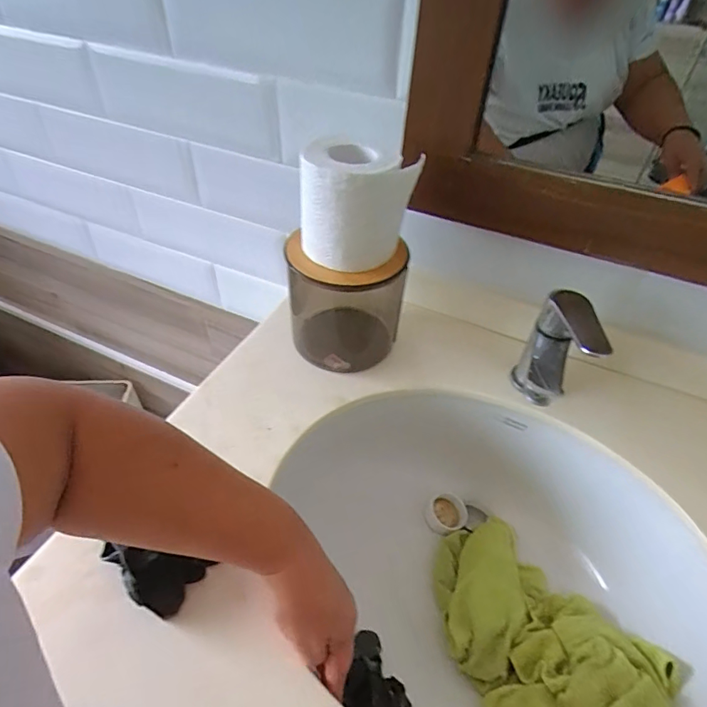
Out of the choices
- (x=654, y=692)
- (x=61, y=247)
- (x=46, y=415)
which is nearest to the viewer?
(x=46, y=415)

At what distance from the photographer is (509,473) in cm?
57.0

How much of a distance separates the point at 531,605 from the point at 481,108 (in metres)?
0.52

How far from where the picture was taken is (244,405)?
49.3 centimetres

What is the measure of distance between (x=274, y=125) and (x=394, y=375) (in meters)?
0.45

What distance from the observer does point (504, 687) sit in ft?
1.43

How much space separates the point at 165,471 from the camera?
0.30m

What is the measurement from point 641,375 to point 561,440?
125 millimetres

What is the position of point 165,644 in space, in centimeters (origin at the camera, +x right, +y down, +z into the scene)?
(-14.1, 21.8, 34.8)

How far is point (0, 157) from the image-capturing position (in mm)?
767

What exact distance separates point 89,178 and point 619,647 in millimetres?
912

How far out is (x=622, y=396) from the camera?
54.6 cm

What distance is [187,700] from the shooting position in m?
0.33

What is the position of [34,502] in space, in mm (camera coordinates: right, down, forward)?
(-199, 93, 290)

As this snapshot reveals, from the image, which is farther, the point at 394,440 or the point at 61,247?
the point at 61,247

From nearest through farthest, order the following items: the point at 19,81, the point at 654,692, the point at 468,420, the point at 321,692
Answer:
the point at 321,692, the point at 654,692, the point at 468,420, the point at 19,81

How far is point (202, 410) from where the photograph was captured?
1.614 feet

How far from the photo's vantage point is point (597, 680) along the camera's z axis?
405 millimetres

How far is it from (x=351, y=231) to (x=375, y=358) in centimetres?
16.8

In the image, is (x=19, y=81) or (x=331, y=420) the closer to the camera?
(x=331, y=420)

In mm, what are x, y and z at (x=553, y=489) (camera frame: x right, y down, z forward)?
(237, 161, 552)

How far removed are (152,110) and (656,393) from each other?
0.85 meters

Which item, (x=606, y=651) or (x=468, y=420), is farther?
(x=468, y=420)
